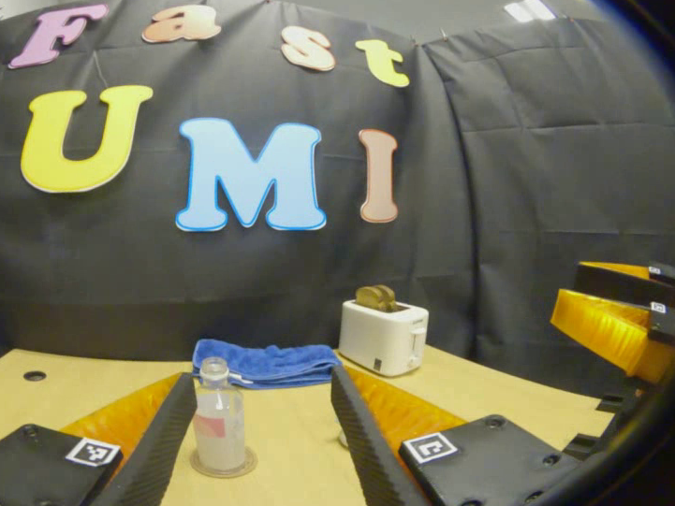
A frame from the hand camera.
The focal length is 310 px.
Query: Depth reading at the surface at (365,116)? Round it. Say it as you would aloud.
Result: thirty-four inches
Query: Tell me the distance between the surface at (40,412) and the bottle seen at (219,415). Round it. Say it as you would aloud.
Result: sixteen inches
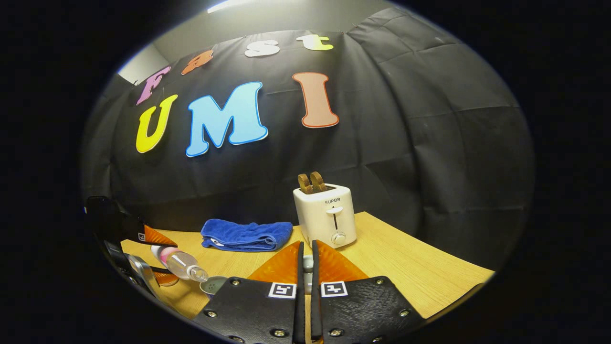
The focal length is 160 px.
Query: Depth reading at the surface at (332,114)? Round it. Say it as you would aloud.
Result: twenty-three inches
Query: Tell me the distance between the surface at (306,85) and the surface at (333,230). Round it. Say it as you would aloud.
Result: twenty-five inches
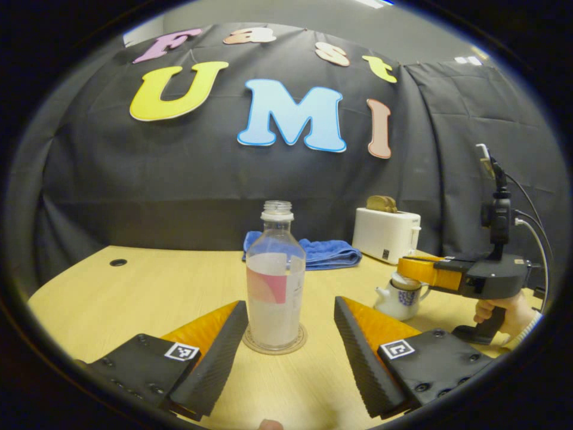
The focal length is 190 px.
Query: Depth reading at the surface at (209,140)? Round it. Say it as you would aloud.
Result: twenty inches
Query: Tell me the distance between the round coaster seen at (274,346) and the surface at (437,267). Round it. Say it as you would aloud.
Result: nine inches
